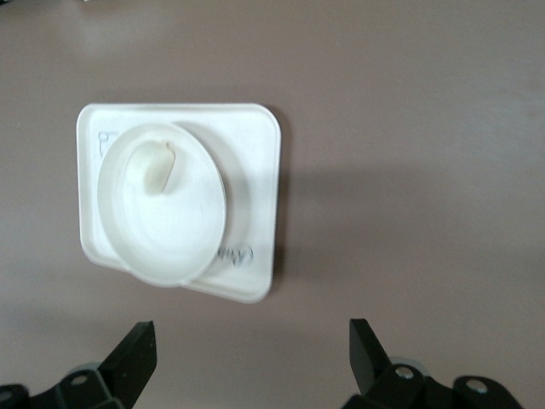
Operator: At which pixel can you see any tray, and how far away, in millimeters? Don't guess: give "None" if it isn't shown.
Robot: (251, 153), 358mm
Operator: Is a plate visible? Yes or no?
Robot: yes
